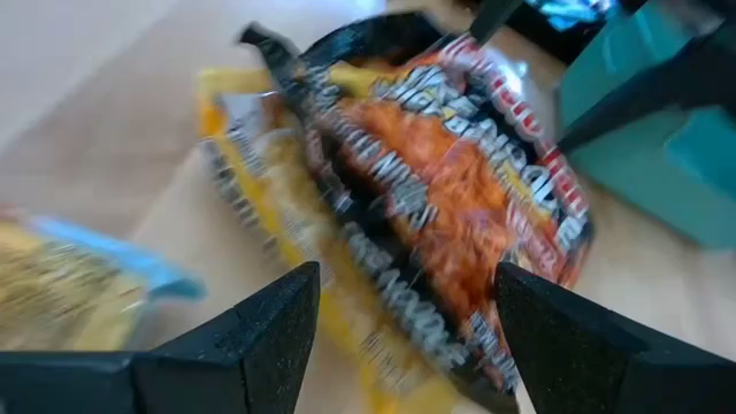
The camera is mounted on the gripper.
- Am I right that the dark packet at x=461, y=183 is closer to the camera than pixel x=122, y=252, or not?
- nope
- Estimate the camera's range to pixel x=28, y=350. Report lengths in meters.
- 0.074 m
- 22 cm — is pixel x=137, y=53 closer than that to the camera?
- yep
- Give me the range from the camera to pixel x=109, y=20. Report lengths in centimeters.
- 16.3 cm
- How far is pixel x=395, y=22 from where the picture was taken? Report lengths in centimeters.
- 14.8 cm
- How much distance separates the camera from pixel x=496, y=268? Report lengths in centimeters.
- 10.8 cm
